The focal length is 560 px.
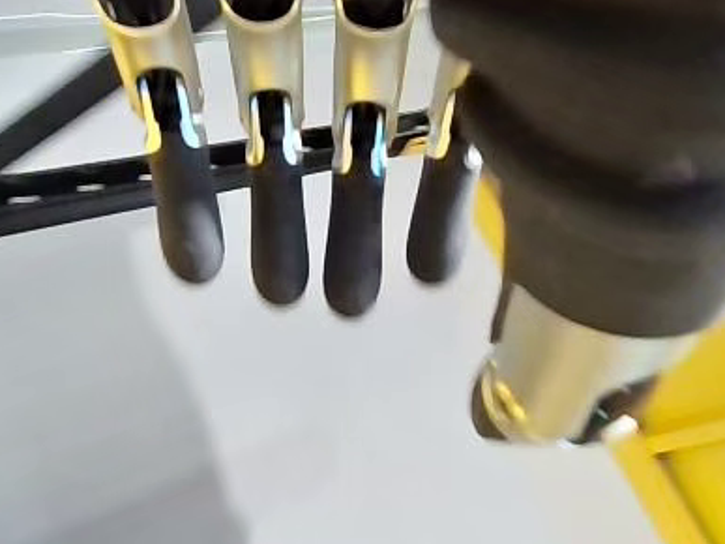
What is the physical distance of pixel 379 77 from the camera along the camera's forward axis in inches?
5.19

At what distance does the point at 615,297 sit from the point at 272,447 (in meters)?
0.679

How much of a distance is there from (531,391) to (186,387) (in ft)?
2.067

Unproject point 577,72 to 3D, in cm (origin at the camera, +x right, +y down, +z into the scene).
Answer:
(2.6, -2.4, 6.9)

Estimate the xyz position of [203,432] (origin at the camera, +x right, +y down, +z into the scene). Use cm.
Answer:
(-20.5, 20.5, 71.5)

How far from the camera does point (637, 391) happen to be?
0.171 meters

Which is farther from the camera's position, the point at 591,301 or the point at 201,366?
the point at 201,366

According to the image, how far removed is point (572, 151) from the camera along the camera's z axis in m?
0.078

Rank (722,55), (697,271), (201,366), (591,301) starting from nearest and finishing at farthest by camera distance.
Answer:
(722,55) < (697,271) < (591,301) < (201,366)

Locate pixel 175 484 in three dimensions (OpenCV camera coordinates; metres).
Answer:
(-0.228, 0.258, 0.674)

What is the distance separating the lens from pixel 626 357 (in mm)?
147

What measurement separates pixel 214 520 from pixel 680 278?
2.236 ft

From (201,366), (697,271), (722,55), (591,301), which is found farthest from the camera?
(201,366)

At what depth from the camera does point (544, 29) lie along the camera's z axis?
0.226 feet

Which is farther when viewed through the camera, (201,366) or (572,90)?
(201,366)

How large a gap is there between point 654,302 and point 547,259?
0.024m

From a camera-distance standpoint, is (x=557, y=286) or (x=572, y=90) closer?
(x=572, y=90)

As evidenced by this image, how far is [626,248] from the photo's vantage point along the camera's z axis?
0.271ft

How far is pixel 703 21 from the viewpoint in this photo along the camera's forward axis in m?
0.058

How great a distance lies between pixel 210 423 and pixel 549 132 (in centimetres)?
71.4

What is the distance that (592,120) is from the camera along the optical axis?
0.073 m

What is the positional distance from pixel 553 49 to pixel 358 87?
6.9cm

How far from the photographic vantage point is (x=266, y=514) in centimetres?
70.0
